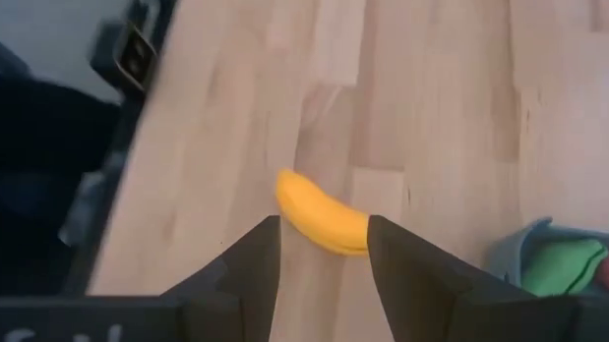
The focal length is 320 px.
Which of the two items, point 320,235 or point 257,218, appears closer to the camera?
point 320,235

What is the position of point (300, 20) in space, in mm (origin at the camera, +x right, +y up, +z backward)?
(-4, 151, -317)

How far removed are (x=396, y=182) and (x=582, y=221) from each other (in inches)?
5.62

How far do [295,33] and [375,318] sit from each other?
263 millimetres

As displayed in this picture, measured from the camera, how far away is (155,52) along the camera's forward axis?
1.000 ft

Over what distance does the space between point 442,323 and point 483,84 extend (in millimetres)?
282

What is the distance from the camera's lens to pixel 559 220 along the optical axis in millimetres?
249

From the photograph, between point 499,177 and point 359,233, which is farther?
point 499,177

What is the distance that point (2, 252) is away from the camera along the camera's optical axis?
25.6cm

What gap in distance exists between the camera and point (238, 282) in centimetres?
6.2

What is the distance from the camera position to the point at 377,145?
273mm

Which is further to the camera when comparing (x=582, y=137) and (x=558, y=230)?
(x=582, y=137)

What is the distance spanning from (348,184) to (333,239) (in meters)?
0.06

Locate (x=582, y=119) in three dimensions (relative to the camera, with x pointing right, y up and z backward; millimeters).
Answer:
(236, 44, -272)

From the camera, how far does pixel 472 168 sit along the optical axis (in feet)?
0.87

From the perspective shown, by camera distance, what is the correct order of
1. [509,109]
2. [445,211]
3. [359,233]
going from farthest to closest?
1. [509,109]
2. [445,211]
3. [359,233]

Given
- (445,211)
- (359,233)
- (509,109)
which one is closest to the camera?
(359,233)

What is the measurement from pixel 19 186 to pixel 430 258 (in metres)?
0.34

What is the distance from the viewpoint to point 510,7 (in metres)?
0.31

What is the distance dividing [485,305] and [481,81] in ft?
0.94

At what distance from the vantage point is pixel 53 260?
25.4 centimetres

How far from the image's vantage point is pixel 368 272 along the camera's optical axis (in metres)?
0.24

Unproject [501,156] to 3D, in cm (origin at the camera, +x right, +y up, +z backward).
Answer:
(16.3, 1.2, -26.6)
